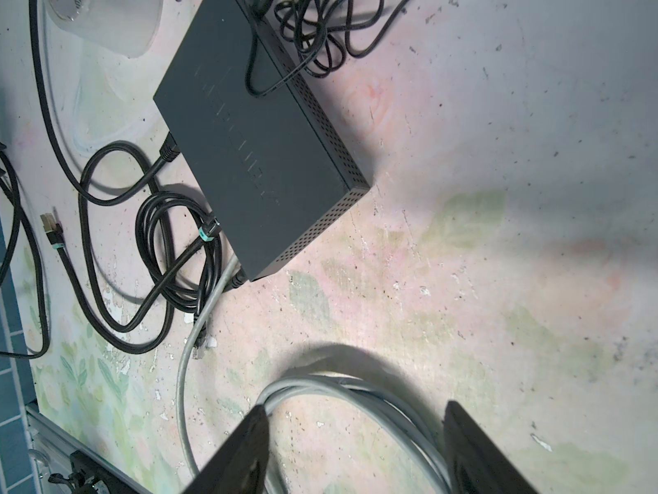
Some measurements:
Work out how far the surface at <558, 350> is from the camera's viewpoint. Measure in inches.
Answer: 5.2 in
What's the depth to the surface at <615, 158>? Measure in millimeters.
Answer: 115 mm
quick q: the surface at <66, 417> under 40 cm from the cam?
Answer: No
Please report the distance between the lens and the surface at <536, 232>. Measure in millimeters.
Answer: 133 mm
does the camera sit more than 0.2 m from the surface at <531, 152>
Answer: No
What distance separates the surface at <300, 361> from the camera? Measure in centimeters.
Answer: 22.0 cm
